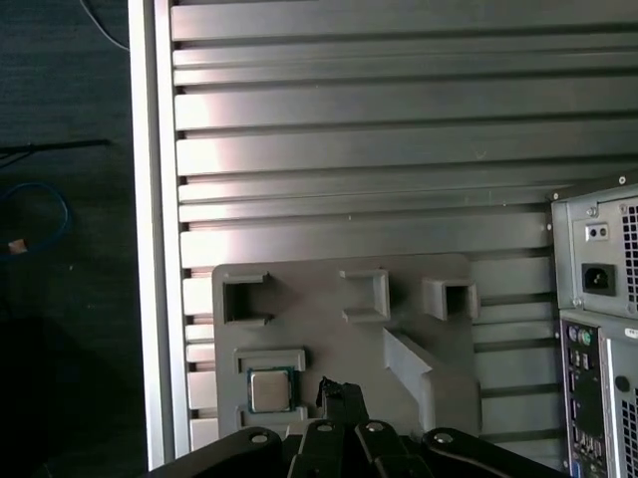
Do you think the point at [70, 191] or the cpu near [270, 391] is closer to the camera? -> The nearer one is the cpu near [270, 391].
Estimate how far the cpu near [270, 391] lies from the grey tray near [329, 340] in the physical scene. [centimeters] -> Around 6.2 cm, point to point.
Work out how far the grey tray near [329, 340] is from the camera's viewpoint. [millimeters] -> Its depth is about 329 mm.
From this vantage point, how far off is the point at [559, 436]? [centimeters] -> Roughly 33.9 cm from the viewpoint.
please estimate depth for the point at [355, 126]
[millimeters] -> Estimated at 346 mm.
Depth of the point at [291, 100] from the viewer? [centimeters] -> 34.2 cm.
